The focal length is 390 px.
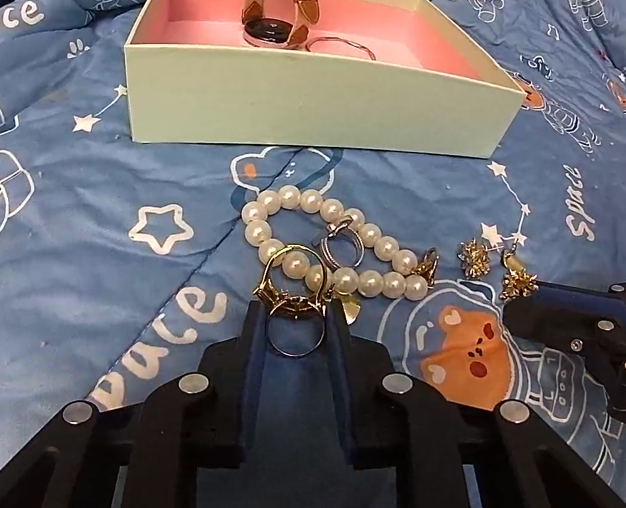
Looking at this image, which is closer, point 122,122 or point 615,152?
point 122,122

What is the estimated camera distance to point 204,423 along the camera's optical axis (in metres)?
0.07

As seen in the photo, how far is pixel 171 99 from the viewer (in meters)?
0.14

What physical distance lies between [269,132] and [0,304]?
0.13m

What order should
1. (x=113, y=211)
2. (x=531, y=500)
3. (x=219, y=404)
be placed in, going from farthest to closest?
1. (x=113, y=211)
2. (x=219, y=404)
3. (x=531, y=500)

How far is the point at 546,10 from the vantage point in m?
0.36

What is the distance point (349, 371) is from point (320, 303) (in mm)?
42

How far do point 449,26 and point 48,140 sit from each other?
256 mm

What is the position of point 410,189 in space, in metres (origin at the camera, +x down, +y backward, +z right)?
(-0.030, -0.179, 0.047)

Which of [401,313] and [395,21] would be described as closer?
[401,313]

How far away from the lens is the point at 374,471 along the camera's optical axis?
0.326ft

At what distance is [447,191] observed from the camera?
0.603 ft

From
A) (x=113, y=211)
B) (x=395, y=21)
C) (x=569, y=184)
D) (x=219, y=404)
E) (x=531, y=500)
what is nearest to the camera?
(x=531, y=500)

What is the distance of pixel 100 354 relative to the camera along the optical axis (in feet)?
0.33

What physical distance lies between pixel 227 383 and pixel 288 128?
12.0 centimetres

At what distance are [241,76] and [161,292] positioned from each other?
3.47 inches

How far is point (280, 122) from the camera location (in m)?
0.16

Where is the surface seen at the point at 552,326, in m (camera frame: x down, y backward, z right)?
(0.031, -0.127, 0.092)

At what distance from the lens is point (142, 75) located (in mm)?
128

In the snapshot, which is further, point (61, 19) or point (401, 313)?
point (61, 19)

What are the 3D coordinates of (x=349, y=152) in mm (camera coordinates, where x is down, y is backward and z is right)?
(-49, -184, 18)

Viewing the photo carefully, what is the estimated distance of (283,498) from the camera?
8.9cm

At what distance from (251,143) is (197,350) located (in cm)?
9.9
